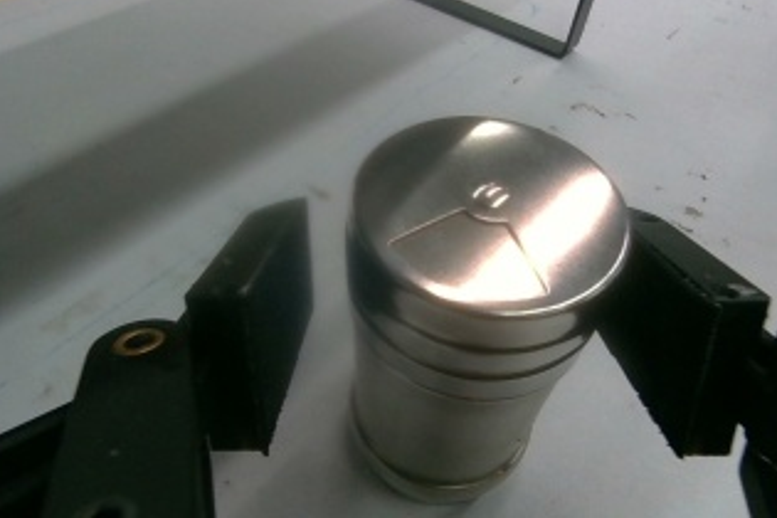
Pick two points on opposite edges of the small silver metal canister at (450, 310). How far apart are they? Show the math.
True span ≈ 2.7 cm
Opposite edges: (356, 310), (580, 310)
Span in pixels = 580 - 356 = 224 px
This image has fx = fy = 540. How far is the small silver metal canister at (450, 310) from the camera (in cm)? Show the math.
Distance from the camera = focal length × true span / span in pixels = 540 × 2.7 / 224 = 6.5 cm
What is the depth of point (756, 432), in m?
0.069
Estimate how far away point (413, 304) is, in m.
0.066
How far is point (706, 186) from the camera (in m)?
0.202
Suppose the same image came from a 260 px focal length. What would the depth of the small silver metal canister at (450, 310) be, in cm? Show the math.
Distance from the camera = focal length × true span / span in pixels = 260 × 2.7 / 224 = 3.1 cm
